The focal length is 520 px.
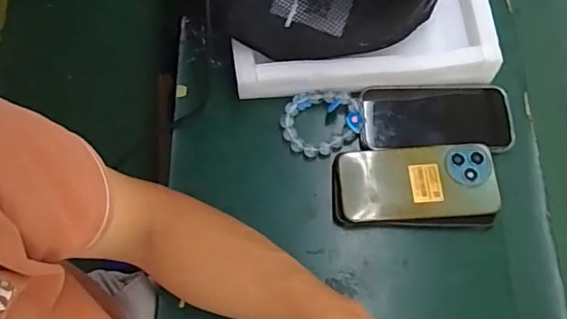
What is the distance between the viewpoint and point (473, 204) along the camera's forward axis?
0.52 metres

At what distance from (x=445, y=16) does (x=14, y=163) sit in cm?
47.0

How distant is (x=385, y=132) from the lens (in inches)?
21.95

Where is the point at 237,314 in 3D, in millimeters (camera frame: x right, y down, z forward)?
(-43, 144, 478)

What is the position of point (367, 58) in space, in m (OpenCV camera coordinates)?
(0.089, -0.107, 0.549)

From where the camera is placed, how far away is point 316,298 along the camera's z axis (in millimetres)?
458

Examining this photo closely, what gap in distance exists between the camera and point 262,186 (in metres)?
0.55

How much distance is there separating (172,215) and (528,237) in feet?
1.17

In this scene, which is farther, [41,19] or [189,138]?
[41,19]

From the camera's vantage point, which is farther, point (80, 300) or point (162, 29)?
point (162, 29)

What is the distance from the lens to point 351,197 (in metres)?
0.52

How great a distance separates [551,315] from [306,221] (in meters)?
0.25

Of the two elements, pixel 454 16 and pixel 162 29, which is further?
pixel 162 29

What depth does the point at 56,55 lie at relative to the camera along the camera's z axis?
144.5 centimetres

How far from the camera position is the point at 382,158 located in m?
0.54

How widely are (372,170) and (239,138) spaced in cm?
15.1

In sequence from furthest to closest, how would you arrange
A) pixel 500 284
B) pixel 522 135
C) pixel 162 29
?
pixel 162 29 → pixel 522 135 → pixel 500 284

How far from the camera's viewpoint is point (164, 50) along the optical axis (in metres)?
1.37

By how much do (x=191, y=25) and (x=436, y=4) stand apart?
283 mm

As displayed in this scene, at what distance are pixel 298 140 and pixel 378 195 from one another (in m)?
0.10

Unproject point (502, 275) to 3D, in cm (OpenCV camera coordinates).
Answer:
(21.7, 11.5, 51.1)

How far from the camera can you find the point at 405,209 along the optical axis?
520mm

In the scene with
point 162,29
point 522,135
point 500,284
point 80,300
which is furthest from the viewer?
point 162,29
